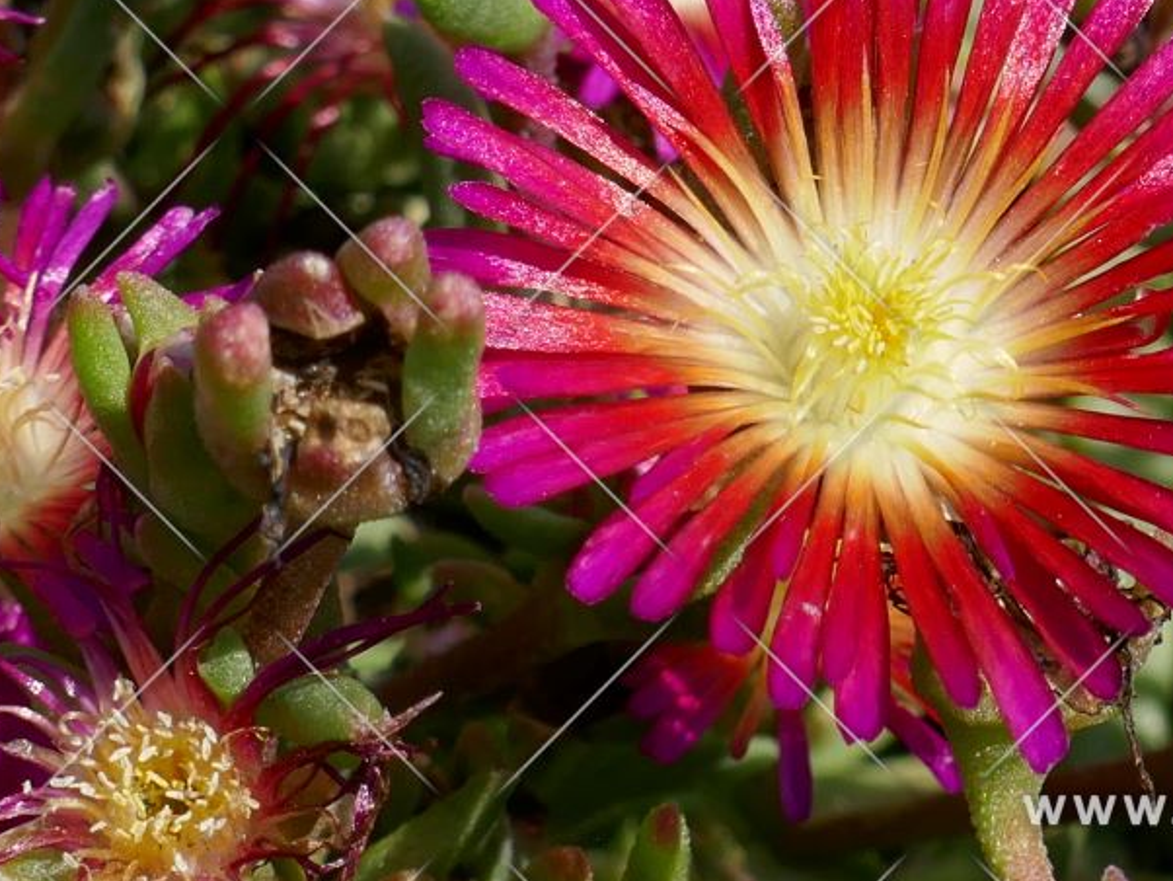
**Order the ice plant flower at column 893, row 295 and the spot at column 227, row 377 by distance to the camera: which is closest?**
the spot at column 227, row 377

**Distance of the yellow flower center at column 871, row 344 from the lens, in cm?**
16.9 centimeters

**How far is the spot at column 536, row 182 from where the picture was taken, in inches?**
6.1 inches

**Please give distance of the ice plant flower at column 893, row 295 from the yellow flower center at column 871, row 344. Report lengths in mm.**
4 millimeters

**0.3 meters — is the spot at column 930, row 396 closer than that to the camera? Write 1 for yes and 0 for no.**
1

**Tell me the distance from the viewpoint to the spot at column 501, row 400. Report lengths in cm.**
15.0 centimeters

